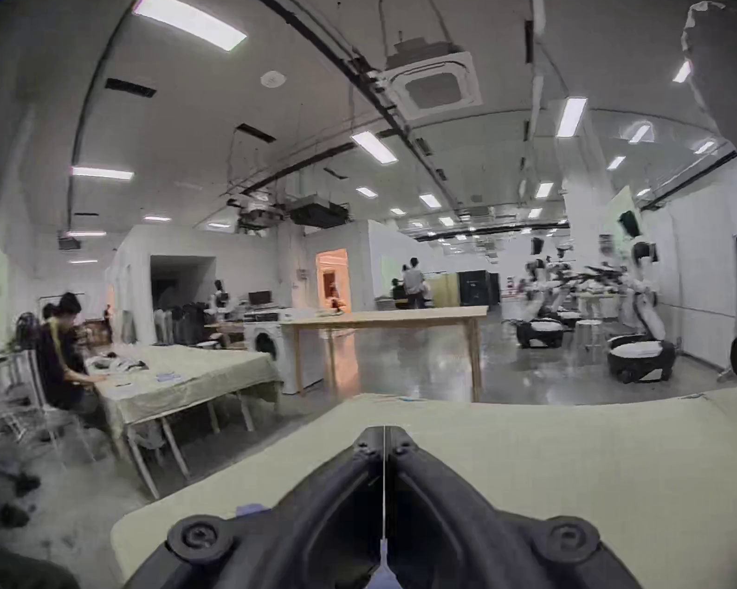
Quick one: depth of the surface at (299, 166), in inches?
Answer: Looks like 194.5 in.
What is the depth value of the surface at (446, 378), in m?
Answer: Around 2.616 m.
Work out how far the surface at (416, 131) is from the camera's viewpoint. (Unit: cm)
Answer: Maybe 612.4 cm.
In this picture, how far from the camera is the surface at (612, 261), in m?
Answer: The camera is 3.771 m from the surface at (612, 261).
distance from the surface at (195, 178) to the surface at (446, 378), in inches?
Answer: Around 345.5 in.
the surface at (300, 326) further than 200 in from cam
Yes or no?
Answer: No
